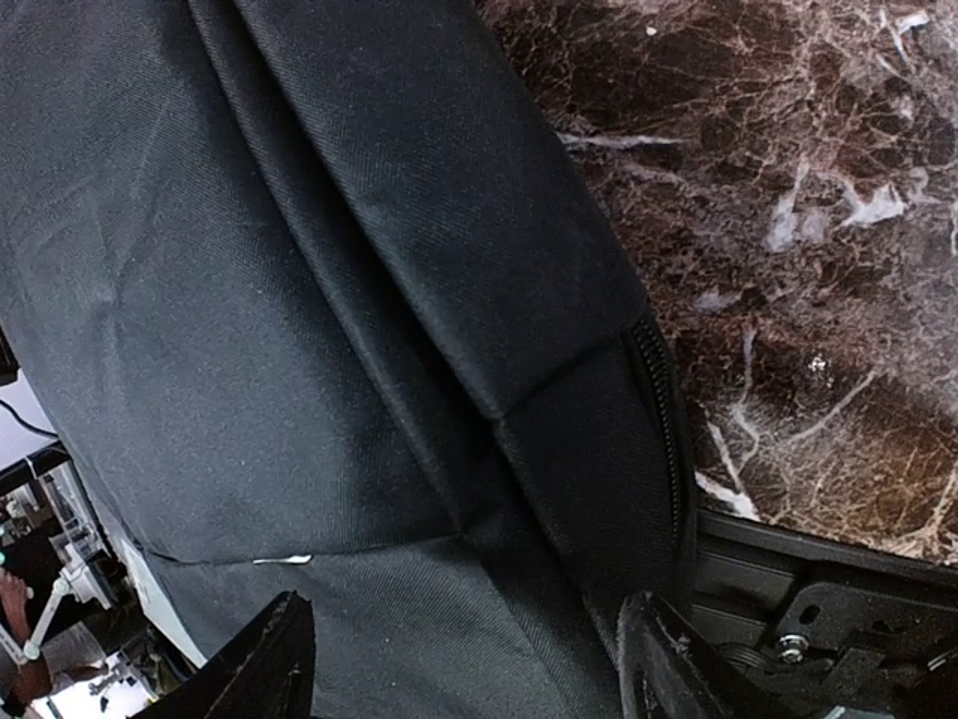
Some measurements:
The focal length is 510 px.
Question: Gripper yanks the zipper at (650, 343) sideways, camera view: which way does it go, right or left?
(a) left
(b) right
Answer: (a) left

Question: If someone looks at this photo as it is, which side, right or left, should they search for the fabric at (324, 306)?
(a) right
(b) left
Answer: (b) left

Question: If the zipper at (650, 343) switched sides relative to the gripper, would it end up on the camera's right?
(a) no
(b) yes
Answer: (a) no

